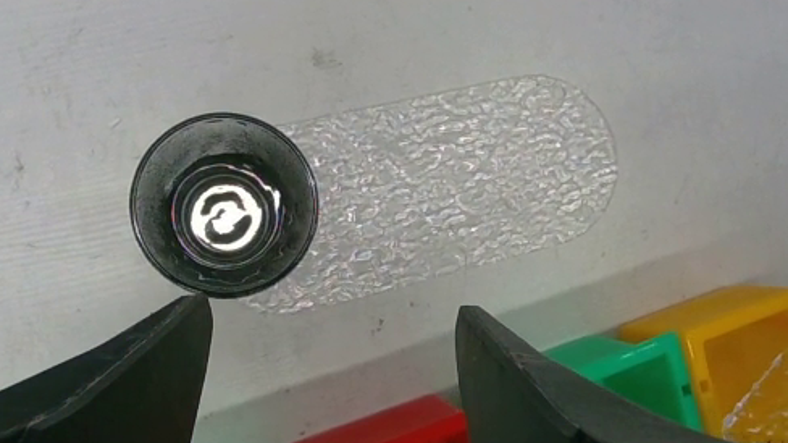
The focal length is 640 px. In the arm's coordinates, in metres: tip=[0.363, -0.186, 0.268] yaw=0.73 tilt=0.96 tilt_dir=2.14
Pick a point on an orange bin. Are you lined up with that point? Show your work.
Orange bin: pixel (733, 330)
Going straight down, the gripper lands at: (257, 292)
Error right in the image ≈ 0.288 m
Error up in the image ≈ -0.020 m
Image right, in the arm's axes = (cos(yaw), sin(yaw)) = (cos(0.73), sin(0.73)) = (0.745, 0.667)
Image up, in the arm's axes = (-sin(yaw), cos(yaw)) = (-0.667, 0.745)
Move = error right × image right + error up × image up = 0.288 × (0.745, 0.667) + (-0.020) × (-0.667, 0.745) = (0.228, 0.177) m
New position = tip + move = (0.363, -0.186) + (0.228, 0.177) = (0.591, -0.009) m
Distance to move = √(0.228² + 0.177²) = 0.289 m
Lined up (within 0.02 m)? 0.289 ≥ 0.02, so no
